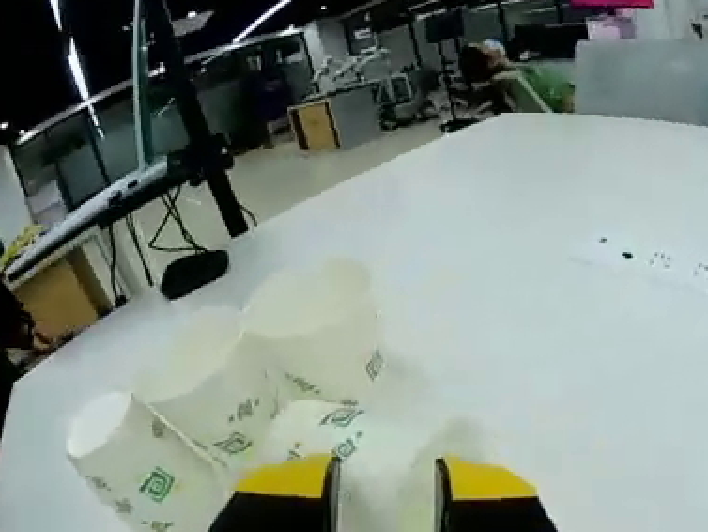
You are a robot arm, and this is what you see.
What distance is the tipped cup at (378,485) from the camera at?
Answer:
11.5 centimetres
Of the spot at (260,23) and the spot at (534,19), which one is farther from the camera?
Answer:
the spot at (260,23)
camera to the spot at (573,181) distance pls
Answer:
45.5 centimetres
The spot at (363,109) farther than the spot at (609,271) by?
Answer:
446.1 centimetres
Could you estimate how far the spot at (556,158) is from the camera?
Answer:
54.9 centimetres
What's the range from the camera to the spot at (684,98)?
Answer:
55.4 centimetres
